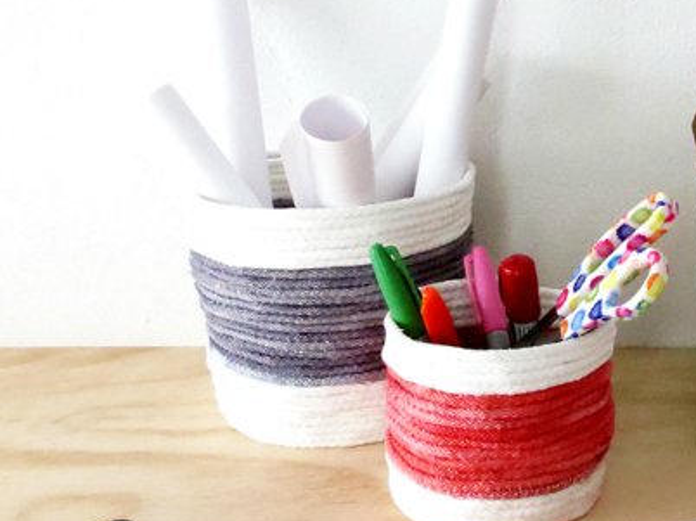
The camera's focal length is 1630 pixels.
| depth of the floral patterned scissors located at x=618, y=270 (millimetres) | 726 |
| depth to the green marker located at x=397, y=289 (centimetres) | 75 |
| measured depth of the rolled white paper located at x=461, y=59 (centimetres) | 81 |
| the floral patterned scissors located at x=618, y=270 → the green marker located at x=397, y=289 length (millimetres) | 103 |
